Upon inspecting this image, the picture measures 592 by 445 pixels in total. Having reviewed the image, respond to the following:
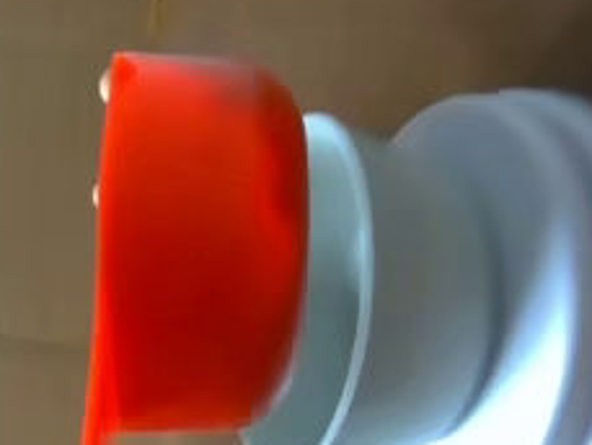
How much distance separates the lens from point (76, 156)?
1.013 m

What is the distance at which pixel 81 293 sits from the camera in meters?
1.048

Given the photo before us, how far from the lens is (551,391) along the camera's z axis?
0.238m

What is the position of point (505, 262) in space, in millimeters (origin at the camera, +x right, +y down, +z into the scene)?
(56, 12, 257)

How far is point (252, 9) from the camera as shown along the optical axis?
25.62 inches

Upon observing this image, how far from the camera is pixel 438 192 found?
0.854ft

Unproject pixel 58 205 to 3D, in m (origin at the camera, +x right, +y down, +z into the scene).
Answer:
(-0.293, -0.023, 1.016)

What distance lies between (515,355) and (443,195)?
0.161ft

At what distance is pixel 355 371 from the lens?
232 mm

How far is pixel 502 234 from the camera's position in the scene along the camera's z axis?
260 mm

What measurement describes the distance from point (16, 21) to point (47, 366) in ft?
1.421

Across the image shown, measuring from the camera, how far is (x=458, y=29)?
379 mm

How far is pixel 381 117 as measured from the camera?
0.433 metres

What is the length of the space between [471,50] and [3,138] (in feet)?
2.431

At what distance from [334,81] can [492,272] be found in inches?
10.04

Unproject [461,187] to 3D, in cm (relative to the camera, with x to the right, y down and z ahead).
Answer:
(4.6, -1.0, 26.9)
